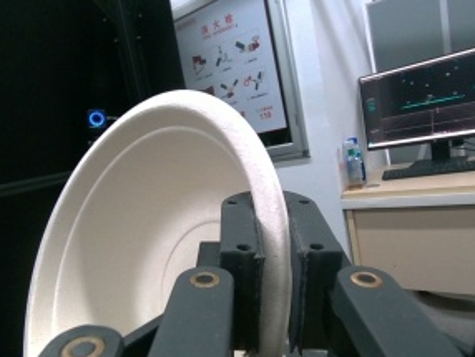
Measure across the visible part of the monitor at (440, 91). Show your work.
True size ≈ 35.5 cm
Opposite edges: (432, 58), (453, 140)
Size in pixels = √((453 - 432)² + (140 - 58)²) = 85 px
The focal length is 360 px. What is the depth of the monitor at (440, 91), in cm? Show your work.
Distance = focal length × true size / size in pixels = 360 × 35.5 / 85 = 150.4 cm
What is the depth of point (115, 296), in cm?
19.6
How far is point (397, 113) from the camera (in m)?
1.62
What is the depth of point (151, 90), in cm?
153.8
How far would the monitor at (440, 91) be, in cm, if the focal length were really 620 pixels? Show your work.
Distance = focal length × true size / size in pixels = 620 × 35.5 / 85 = 258.9 cm
